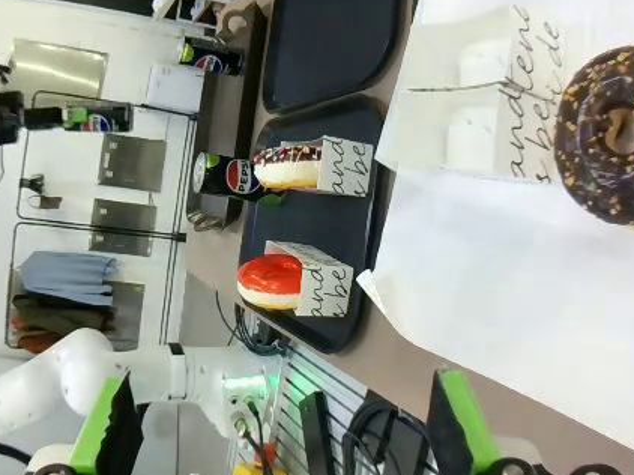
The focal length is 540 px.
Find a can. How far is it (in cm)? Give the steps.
Pixel: (217, 175)
Edge pixels: (229, 196), (236, 159)
Apparent span = sqrt((236 - 229)**2 + (196 - 159)**2) = 38 px
Physical span ~ 4.8 cm
Distance from the camera = focal length * physical span / apparent span = 540 * 4.8 / 38 = 68.2 cm
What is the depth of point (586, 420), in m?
0.259
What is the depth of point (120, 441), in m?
0.117
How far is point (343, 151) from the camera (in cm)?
51.6
